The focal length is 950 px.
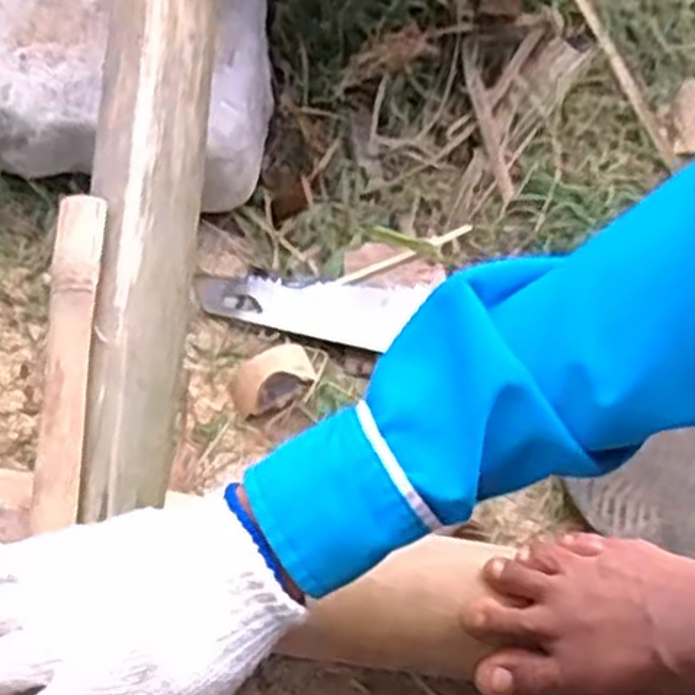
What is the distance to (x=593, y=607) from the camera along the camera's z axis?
1.804ft

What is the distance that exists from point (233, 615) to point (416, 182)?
45.6cm

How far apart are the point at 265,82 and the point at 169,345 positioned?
0.31m

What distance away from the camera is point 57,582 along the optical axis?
41.6cm

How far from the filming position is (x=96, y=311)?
1.554 ft

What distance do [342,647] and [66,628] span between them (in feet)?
0.65

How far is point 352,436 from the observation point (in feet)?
1.29

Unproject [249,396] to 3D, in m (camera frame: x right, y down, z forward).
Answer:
(-0.071, 0.037, 0.681)

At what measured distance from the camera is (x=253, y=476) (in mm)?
406

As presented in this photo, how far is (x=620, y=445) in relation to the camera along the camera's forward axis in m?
0.39

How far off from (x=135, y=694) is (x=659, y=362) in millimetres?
247

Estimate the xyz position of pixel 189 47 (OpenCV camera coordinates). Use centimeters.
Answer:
(-8.5, -15.3, 52.7)

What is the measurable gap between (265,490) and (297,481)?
0.052 ft

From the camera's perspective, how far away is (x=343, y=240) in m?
0.74

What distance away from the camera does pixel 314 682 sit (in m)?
0.64

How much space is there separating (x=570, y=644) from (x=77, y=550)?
0.950 ft

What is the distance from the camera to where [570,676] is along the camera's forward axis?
0.54 metres

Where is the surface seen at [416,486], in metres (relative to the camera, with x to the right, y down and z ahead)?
(0.027, 0.057, 0.385)
